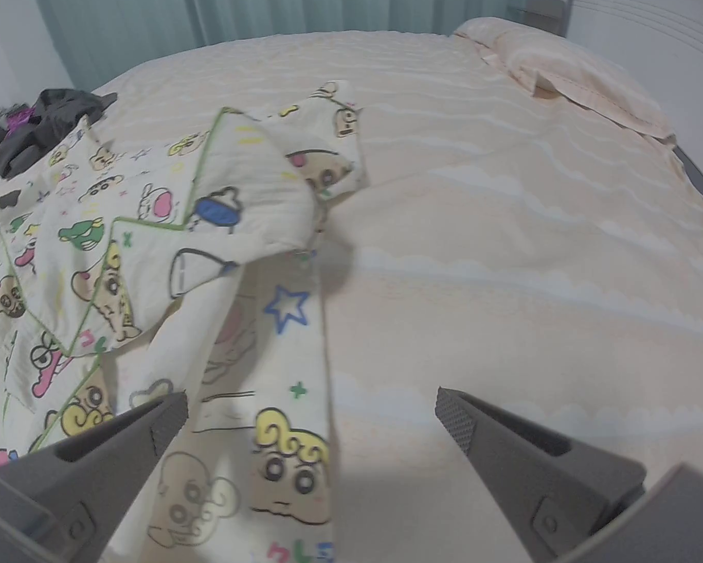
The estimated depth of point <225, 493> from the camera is 8.0 centimetres.
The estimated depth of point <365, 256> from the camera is 15.6 centimetres.
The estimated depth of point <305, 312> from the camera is 13.2 centimetres.
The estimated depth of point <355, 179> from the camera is 16.5 centimetres.
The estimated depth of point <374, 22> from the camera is 93.1 centimetres.
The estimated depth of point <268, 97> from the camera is 31.0 centimetres.
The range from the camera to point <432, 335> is 12.9 centimetres.
